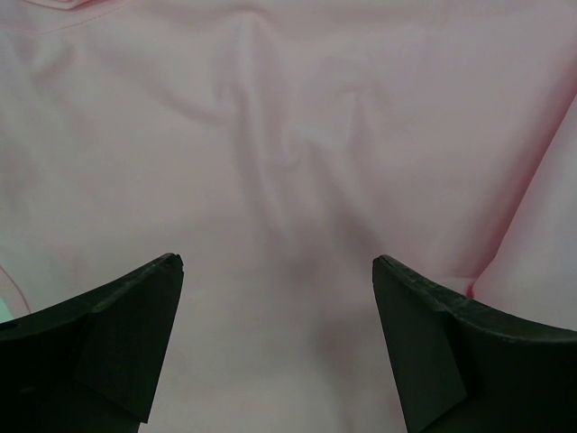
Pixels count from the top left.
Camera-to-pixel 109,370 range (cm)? approximately 9.0 cm
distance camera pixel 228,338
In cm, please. approximately 24.4 cm
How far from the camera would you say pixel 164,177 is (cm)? approximately 24.1 cm
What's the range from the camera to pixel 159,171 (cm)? approximately 24.1 cm
